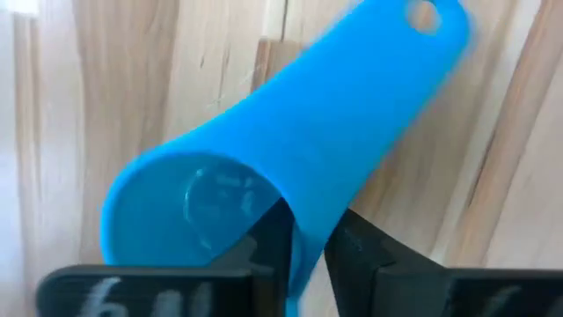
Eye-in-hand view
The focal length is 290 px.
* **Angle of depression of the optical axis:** 76°
